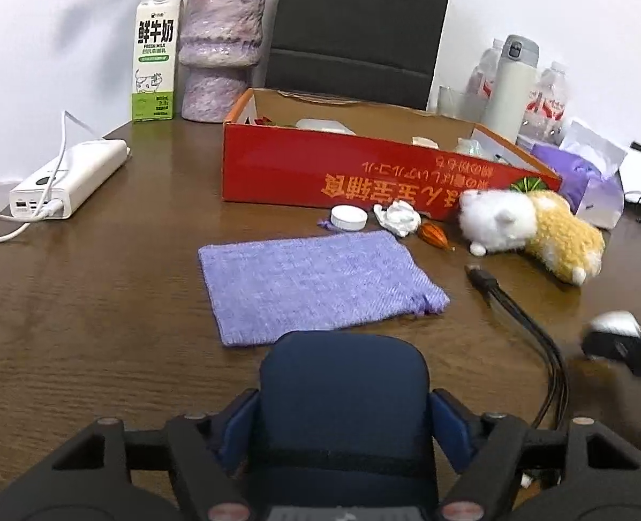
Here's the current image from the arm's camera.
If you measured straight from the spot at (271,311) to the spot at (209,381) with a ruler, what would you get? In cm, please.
5.5 cm or so.
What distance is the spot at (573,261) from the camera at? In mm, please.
Its depth is about 278 mm.
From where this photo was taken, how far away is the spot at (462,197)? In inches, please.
The camera is 12.8 in from the spot at (462,197).
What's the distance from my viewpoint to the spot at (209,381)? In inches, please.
It's about 7.0 in away.
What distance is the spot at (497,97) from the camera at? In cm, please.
Maybe 56.5 cm.
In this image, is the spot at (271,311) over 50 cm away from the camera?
no
